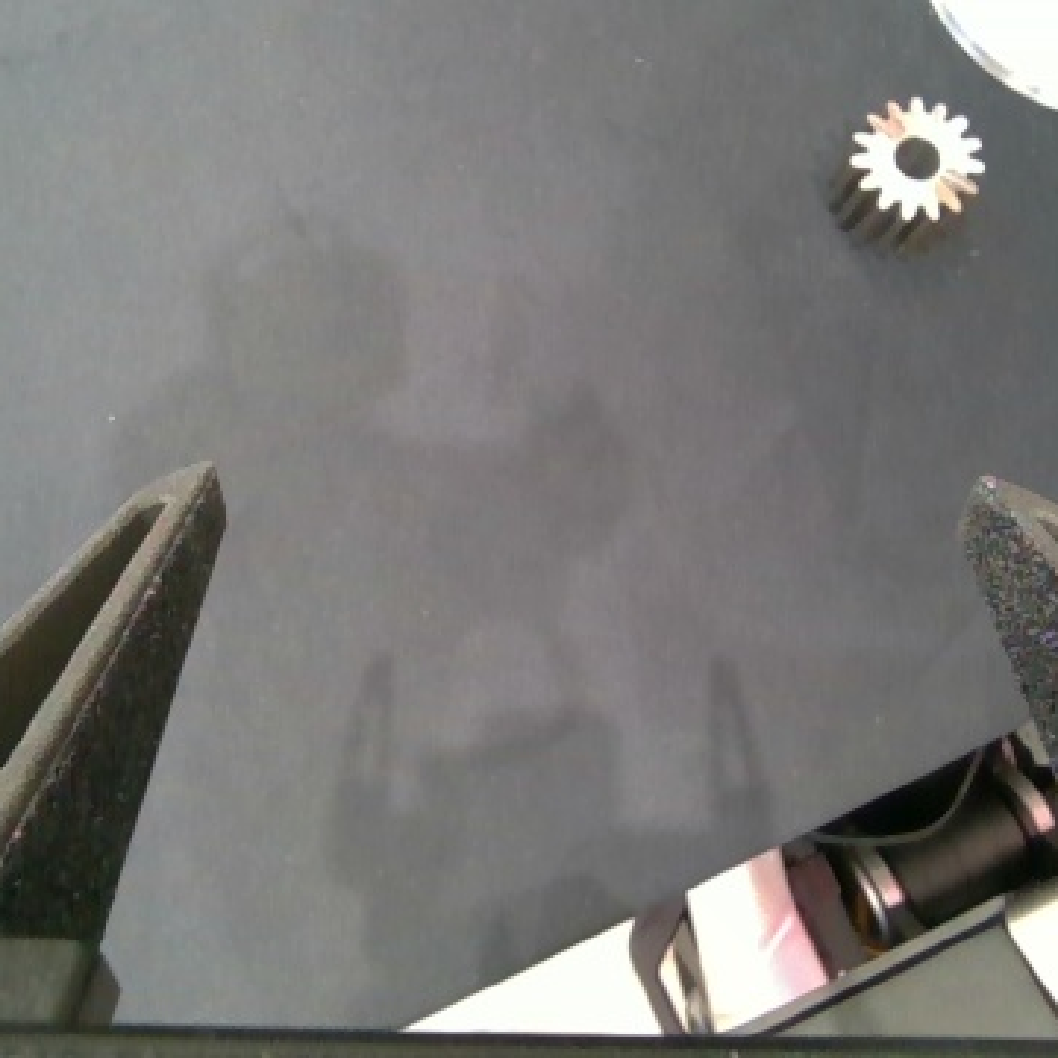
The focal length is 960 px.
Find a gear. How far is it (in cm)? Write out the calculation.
Position in the image: (903, 186)
Endpoints: (856, 152), (962, 195)
Apparent size = √((962 − 856)² + (195 − 152)²) = 114 px
True size ≈ 3.7 cm
Distance = focal length × true size ÷ apparent size = 960 × 3.7 ÷ 114 = 31.2 cm
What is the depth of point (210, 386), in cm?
31.5
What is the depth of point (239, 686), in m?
0.302
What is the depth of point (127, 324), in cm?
31.8
